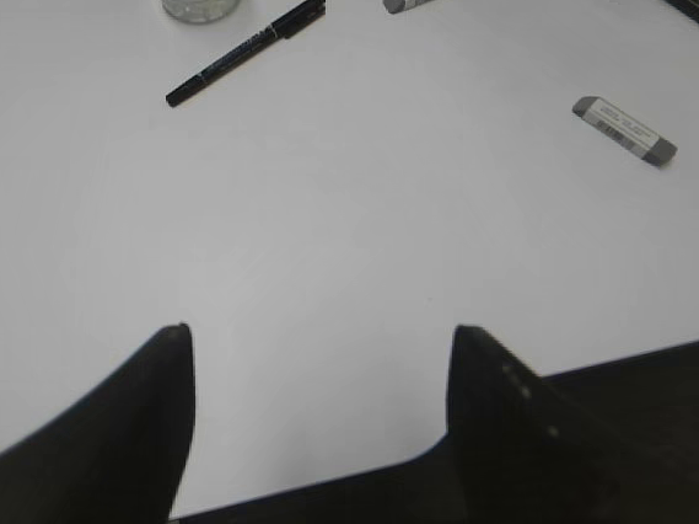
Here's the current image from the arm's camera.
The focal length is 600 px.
[request] do i go right to grab the eraser near column 623, row 129?
[reply] Yes.
[request] The black pen near column 310, row 10 is the target. How far do I shift sideways and vertically to align?
[reply] Left by 0.3cm, up by 4.7cm.
[request] The eraser near column 623, row 129: still ahead of the fingertips after they advance 45cm in the direction they face?
[reply] No.
[request] How much approach distance remains between the fingertips and the black pen near column 310, row 10?
[reply] 36.2cm.
